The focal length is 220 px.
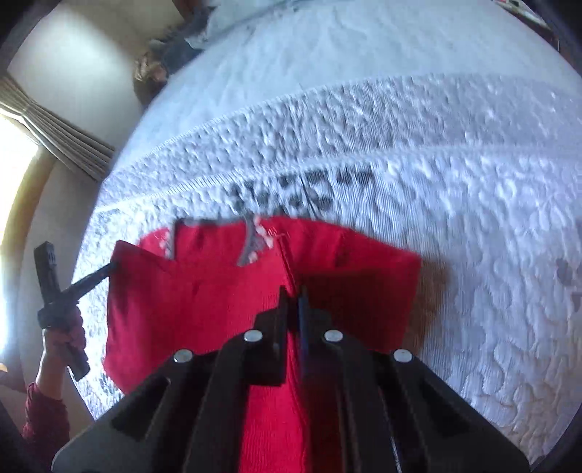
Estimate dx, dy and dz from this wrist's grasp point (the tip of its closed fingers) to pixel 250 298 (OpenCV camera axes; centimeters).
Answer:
(-4.2, 2.3, 8.4)

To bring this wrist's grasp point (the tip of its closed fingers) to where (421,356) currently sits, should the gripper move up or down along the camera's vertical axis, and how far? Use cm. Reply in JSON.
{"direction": "down", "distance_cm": 5.5}

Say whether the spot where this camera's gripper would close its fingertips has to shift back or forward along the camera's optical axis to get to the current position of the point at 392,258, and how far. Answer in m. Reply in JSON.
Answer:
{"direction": "forward", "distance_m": 0.039}

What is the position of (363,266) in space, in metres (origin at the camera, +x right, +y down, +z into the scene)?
(0.059, 0.023, 0.175)

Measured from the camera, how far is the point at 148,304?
0.26 metres

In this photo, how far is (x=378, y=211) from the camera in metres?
0.20

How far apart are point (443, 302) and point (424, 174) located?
0.12 meters

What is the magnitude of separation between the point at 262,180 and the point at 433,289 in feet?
0.78

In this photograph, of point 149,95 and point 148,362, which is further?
point 149,95

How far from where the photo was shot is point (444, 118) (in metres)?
0.19

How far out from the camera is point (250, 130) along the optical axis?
0.34 m

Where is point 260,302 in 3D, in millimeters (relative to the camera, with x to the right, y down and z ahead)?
(-29, 59, 203)

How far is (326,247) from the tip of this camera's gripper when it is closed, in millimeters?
81

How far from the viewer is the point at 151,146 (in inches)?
20.80

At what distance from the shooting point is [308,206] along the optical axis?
9.48 inches

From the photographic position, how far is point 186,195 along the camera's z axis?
35.4cm

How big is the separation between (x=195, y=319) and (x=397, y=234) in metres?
0.23

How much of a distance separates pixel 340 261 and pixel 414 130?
0.573ft

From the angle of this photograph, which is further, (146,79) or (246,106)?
(146,79)

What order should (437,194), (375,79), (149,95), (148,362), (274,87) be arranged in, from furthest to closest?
(149,95), (274,87), (375,79), (148,362), (437,194)

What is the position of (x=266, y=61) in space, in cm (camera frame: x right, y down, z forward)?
(-6.3, -44.4, 42.6)

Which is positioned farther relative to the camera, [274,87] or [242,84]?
[242,84]

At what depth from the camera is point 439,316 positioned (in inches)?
5.49

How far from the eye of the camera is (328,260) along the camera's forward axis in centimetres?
19.3

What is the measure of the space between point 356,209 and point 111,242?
580 millimetres

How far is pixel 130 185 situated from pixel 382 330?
666 mm

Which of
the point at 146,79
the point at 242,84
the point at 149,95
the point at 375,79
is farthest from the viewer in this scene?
the point at 149,95
